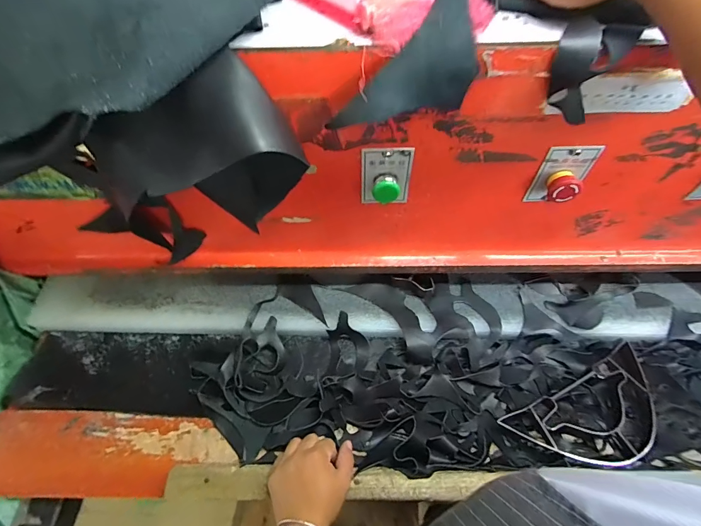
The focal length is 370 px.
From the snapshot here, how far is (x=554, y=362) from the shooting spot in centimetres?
59.2

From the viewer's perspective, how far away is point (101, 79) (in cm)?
27.3

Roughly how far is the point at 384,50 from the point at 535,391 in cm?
52.2

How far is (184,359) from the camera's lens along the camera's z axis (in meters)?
0.61

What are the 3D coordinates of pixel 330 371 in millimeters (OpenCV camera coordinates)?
(-34, 178, 602)

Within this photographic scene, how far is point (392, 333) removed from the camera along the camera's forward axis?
591 mm

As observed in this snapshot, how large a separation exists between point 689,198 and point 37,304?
1.01 meters

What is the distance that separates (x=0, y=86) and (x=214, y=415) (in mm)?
455

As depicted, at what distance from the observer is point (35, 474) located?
1.690ft

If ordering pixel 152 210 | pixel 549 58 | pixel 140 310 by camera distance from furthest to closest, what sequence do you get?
1. pixel 140 310
2. pixel 152 210
3. pixel 549 58

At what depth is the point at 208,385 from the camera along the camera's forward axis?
1.834ft

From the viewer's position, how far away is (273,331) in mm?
599

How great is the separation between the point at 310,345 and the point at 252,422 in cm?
14.9

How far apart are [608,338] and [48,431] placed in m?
0.88

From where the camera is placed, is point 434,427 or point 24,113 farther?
point 434,427

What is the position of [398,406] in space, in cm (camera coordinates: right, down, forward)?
(7.3, 21.6, 54.9)

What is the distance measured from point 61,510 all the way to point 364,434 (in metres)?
0.44

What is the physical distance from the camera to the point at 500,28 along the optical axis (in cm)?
35.7

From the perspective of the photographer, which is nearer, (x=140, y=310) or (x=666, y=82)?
(x=666, y=82)

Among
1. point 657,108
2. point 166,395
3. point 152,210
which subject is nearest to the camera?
point 657,108

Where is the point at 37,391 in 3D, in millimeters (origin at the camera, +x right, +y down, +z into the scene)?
(-482, 197, 562)

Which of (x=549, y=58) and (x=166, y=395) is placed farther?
(x=166, y=395)

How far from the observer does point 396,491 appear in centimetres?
46.0
